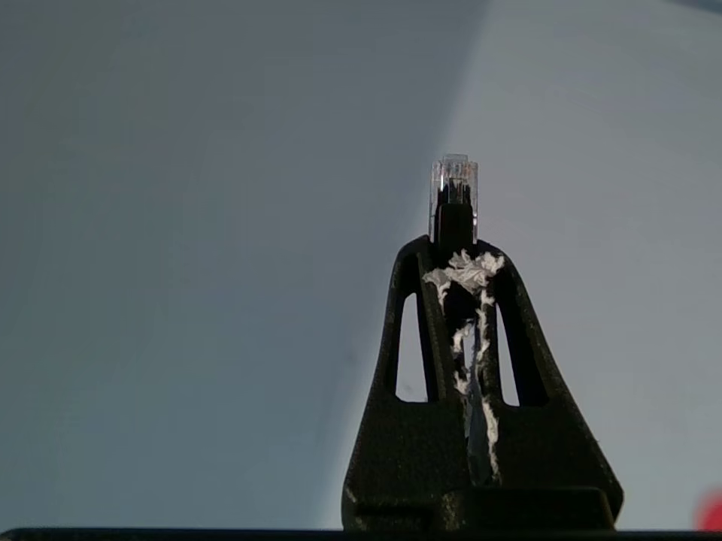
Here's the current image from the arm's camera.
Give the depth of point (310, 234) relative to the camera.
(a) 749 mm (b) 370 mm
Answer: b
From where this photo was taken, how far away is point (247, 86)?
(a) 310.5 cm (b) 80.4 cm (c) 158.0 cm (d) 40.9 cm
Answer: d
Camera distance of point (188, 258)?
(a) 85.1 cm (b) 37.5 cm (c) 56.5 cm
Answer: b
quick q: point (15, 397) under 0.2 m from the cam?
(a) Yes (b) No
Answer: b
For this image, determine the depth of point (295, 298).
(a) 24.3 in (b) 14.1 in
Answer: b
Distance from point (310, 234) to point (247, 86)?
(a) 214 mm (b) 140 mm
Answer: b
